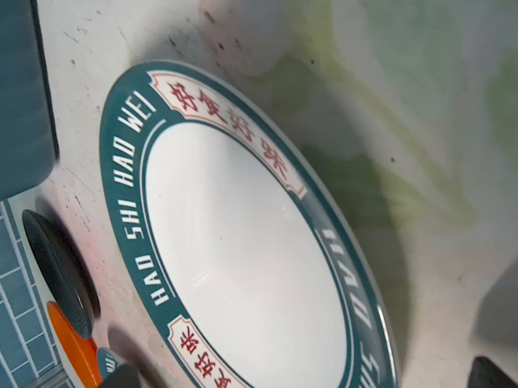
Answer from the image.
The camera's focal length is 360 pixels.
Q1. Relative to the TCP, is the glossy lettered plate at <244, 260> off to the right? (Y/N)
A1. N.

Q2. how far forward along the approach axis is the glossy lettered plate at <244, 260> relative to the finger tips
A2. About 0.068 m.

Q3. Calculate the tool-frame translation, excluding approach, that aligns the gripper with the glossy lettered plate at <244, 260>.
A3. 0.023 m left, then 0.023 m down.

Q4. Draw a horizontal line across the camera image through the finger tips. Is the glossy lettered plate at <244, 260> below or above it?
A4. Above.

